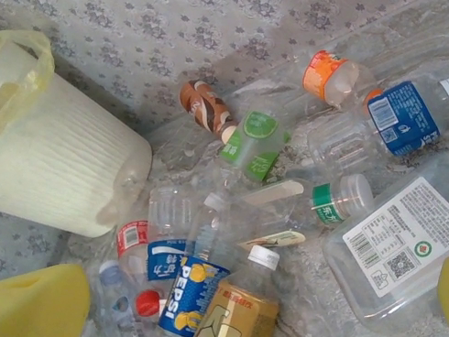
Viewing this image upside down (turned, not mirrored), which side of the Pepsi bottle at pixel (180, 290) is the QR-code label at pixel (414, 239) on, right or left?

left

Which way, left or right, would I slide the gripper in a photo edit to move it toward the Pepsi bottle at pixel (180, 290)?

left

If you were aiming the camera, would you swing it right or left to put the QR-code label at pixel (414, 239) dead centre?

right

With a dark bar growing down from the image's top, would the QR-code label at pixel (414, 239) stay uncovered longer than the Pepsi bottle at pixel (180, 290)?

no

